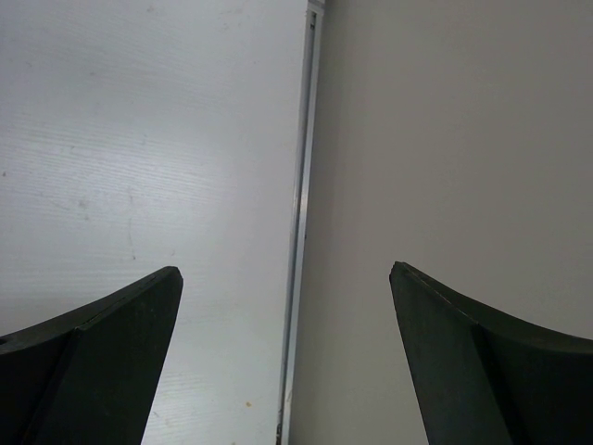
- distance camera to the thin metal strip @ (301, 185): 48.9 cm.
- distance camera to point (350, 324): 42.9 cm.
- distance camera to point (115, 31): 34.7 cm.
